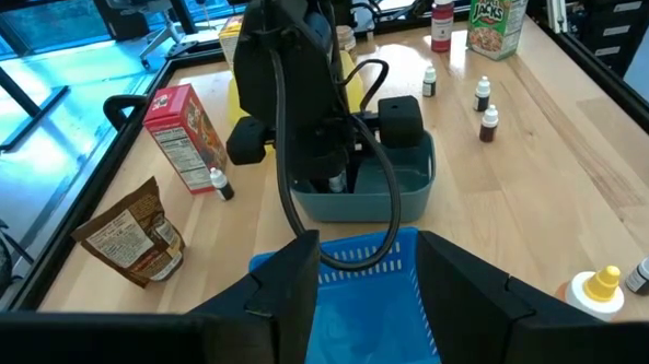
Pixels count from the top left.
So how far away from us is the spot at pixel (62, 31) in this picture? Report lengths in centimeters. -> 343.0 cm from the camera.
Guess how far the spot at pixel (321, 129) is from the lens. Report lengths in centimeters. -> I'd estimate 27.1 cm.
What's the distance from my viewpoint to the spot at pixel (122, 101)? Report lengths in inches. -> 24.8 in or so.
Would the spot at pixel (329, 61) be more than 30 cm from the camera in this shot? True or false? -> False
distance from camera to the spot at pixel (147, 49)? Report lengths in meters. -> Maybe 3.045 m.
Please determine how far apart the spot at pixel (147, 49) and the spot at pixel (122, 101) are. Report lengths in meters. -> About 2.853 m.
